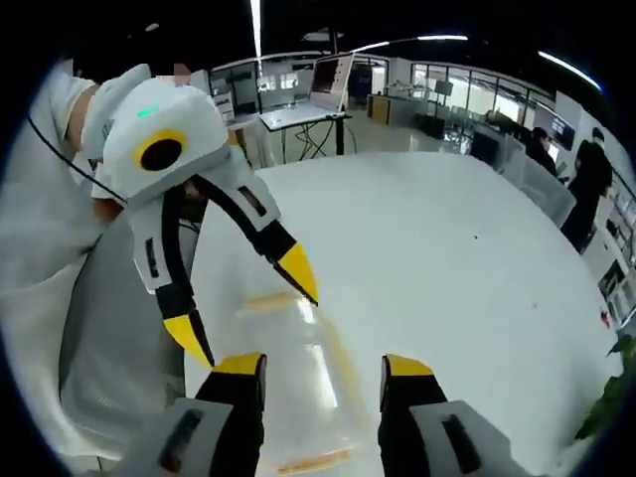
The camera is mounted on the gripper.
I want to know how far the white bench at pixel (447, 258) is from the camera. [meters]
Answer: 0.335 meters
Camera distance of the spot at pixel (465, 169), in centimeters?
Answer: 62.6 centimeters
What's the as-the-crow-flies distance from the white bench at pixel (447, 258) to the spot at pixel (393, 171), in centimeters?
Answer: 35.5 centimeters
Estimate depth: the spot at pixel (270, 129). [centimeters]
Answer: 56.1 centimeters
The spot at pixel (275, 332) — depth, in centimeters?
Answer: 26.4 centimeters
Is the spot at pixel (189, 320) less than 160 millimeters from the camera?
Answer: Yes
